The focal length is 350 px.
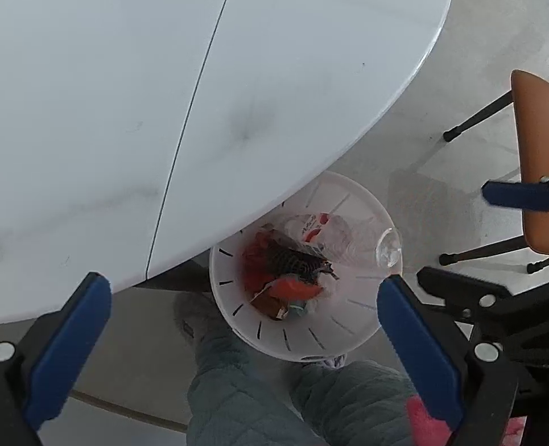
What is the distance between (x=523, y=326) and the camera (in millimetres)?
120

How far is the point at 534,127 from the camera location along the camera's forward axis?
0.623 meters

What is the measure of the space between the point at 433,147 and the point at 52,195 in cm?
113.8

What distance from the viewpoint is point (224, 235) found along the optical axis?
21.9 centimetres

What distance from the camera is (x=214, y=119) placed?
0.228m

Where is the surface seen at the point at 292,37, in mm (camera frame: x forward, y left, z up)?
(246, -16, 143)

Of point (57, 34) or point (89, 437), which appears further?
point (89, 437)

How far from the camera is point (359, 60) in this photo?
0.812 ft

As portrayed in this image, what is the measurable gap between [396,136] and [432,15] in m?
0.842

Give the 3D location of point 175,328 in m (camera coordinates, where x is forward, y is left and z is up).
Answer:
(0.903, 0.264, -0.293)

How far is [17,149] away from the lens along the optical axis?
21.1 cm

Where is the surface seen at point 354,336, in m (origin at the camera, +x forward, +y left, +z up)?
(0.453, -0.109, -0.155)

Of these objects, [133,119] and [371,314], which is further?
[371,314]

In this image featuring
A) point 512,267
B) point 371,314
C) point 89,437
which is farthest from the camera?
point 512,267

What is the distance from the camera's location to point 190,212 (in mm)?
217

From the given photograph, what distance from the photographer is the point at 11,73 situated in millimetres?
219

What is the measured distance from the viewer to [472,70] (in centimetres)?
116.0

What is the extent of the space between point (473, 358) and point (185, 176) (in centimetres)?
19.4

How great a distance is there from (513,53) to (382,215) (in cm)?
146.3

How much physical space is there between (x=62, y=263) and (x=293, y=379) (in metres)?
0.822

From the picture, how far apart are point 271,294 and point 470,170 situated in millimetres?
898

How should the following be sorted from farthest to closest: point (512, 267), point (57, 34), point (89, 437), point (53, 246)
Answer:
1. point (512, 267)
2. point (89, 437)
3. point (57, 34)
4. point (53, 246)

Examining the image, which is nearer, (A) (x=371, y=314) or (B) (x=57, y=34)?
(B) (x=57, y=34)
